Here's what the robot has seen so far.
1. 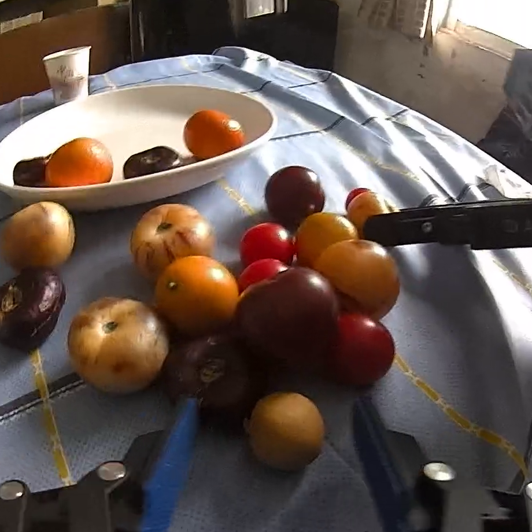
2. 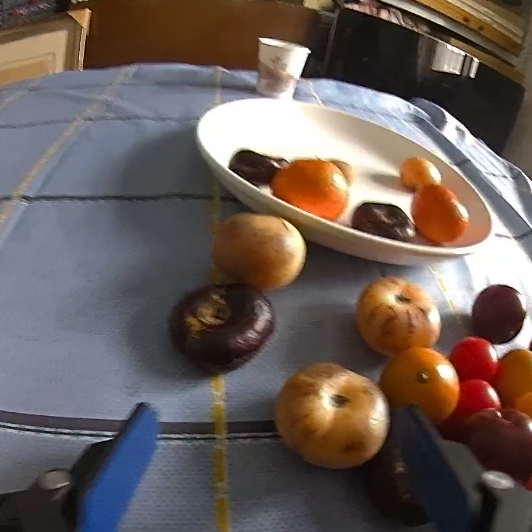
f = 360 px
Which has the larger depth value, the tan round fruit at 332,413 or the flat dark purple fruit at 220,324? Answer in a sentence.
The more distant is the flat dark purple fruit.
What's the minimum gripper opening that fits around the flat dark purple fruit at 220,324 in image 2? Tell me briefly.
Somewhere near 0.047 m.
